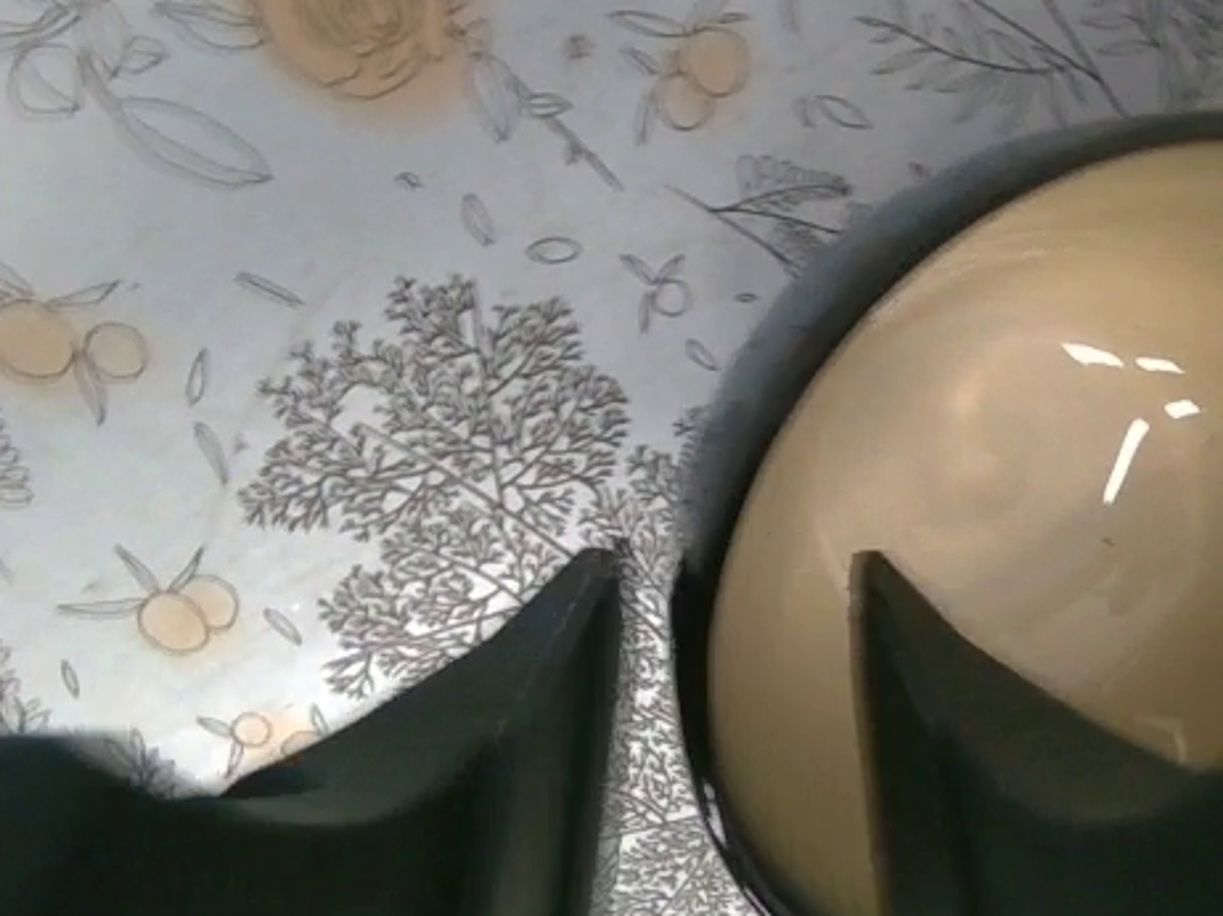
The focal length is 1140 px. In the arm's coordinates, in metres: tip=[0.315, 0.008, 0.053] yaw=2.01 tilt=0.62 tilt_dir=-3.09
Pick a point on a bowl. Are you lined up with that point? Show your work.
Bowl: at (1139, 385)
Where the gripper would land if lowered straight down: (668, 453)
Error right in the image ≈ 0.072 m
Error up in the image ≈ 0.013 m
Image right, in the arm's axes = (cos(yaw), sin(yaw)) = (cos(2.01), sin(2.01)) = (-0.425, 0.905)
Image up, in the arm's axes = (-sin(yaw), cos(yaw)) = (-0.905, -0.425)
Move = error right × image right + error up × image up = 0.072 × (-0.425, 0.905) + 0.013 × (-0.905, -0.425) = (-0.042, 0.060) m
New position = tip + move = (0.315, 0.008) + (-0.042, 0.060) = (0.273, 0.068) m
Distance to move = √((-0.042)² + 0.060²) = 0.073 m
Lined up (within 0.02 m)? 0.073 ≥ 0.02, so no
